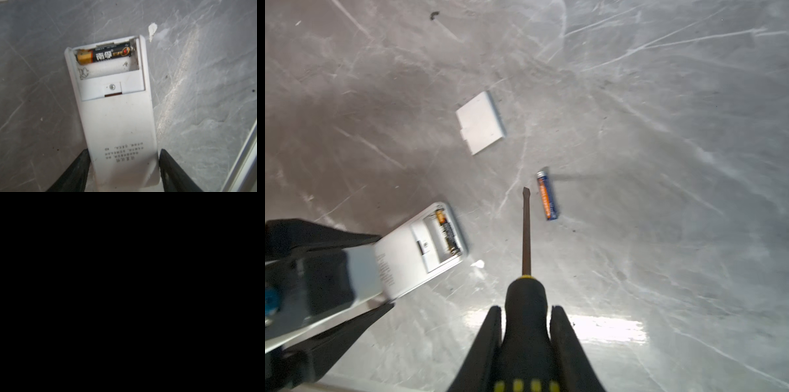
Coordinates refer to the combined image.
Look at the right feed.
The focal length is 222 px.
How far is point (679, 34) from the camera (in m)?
0.19
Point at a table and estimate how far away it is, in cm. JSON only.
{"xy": [696, 171], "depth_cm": 17.7}
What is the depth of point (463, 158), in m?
0.23
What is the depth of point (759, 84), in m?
0.17
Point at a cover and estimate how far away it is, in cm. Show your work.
Position in the image: (481, 122)
Edges: (468, 102), (491, 144)
Size in pixels = √((491 - 468)² + (144 - 102)²) = 48 px
Actual size ≈ 5.0 cm
Depth = focal length × actual size / size in pixels = 222 × 5.0 / 48 = 23.1 cm
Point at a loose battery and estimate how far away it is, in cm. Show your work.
Position in the image: (547, 194)
Edges: (540, 171), (553, 219)
Size in pixels = √((553 - 540)² + (219 - 171)²) = 50 px
Actual size ≈ 4.3 cm
Depth = focal length × actual size / size in pixels = 222 × 4.3 / 50 = 19.1 cm
